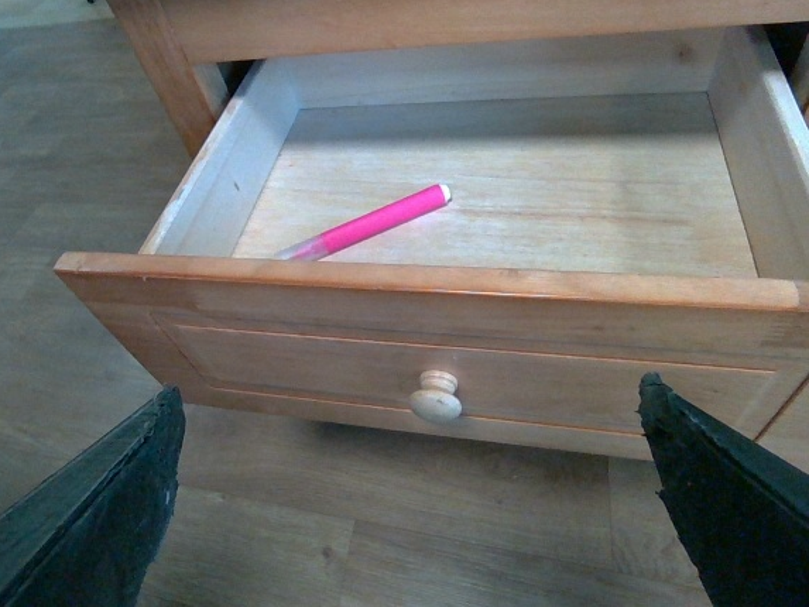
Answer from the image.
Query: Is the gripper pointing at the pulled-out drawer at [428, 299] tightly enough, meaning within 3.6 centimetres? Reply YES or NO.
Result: NO
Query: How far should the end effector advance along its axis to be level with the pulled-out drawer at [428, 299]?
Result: Approximately 11 centimetres
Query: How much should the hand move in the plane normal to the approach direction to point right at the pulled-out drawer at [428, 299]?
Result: 2 centimetres right; 5 centimetres down
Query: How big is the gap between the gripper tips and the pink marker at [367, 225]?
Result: Approximately 30 centimetres
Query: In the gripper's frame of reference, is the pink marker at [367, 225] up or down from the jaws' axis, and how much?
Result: 10 centimetres down
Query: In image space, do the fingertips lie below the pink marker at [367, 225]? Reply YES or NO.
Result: YES
